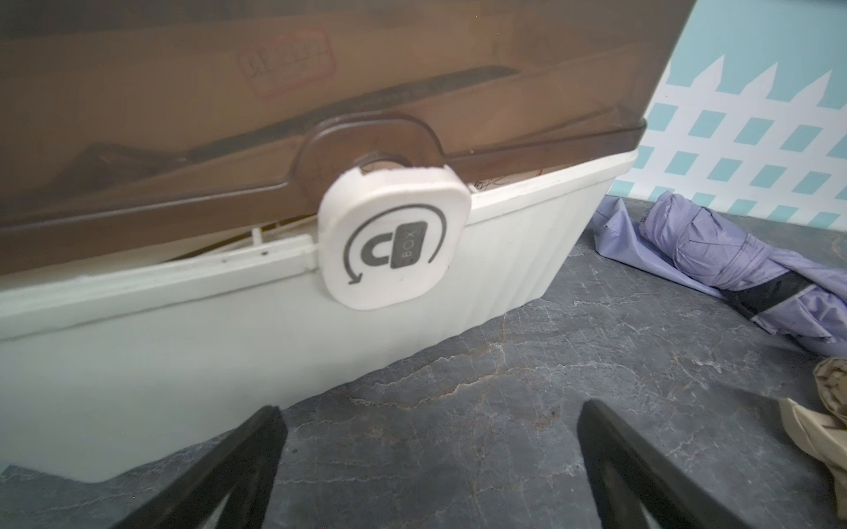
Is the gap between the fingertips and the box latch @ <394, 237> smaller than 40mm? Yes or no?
No
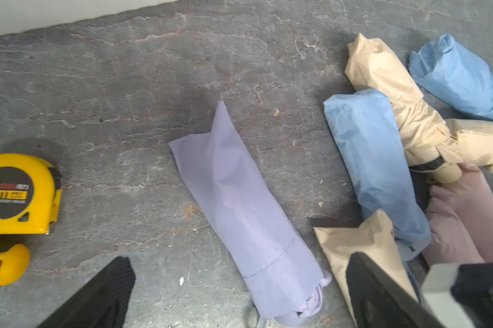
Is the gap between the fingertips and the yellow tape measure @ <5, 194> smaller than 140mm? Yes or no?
No
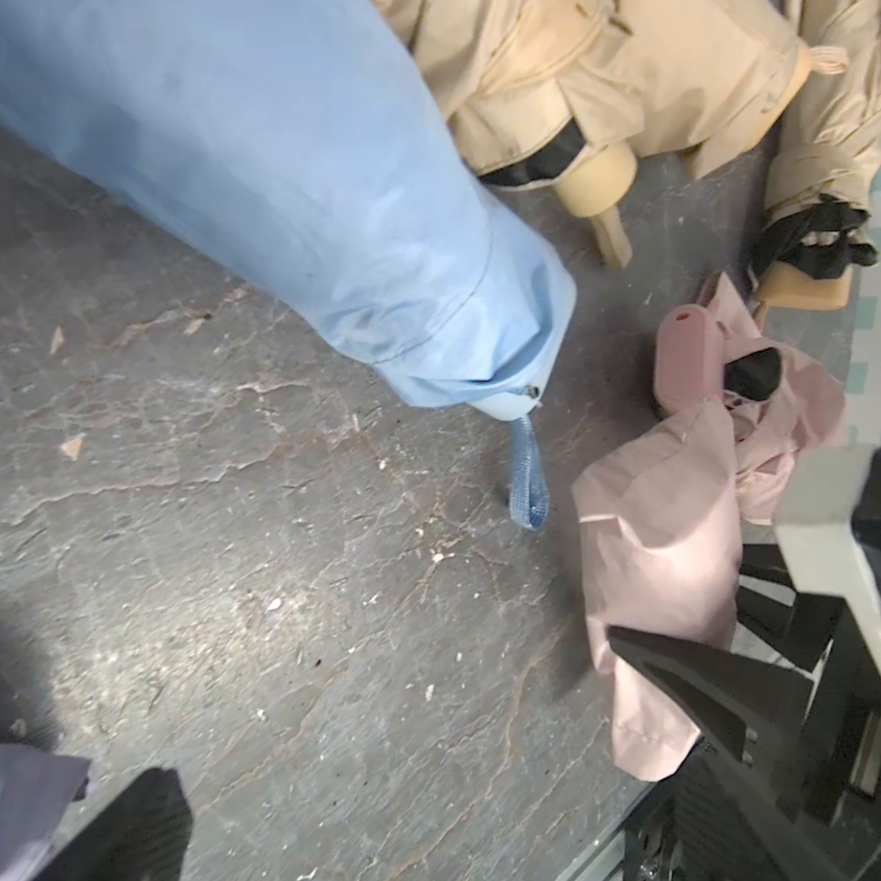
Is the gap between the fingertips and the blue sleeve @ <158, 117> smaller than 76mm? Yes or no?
No
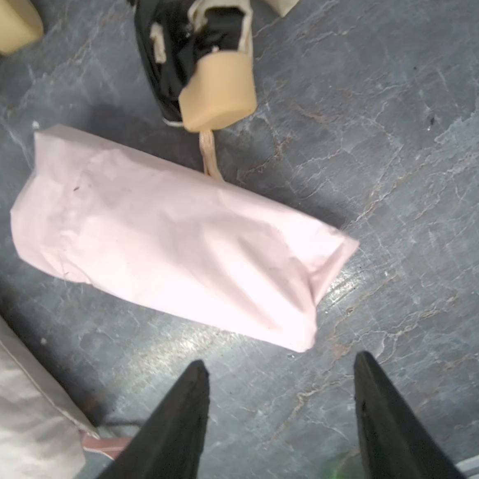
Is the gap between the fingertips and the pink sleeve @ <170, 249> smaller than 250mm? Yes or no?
Yes
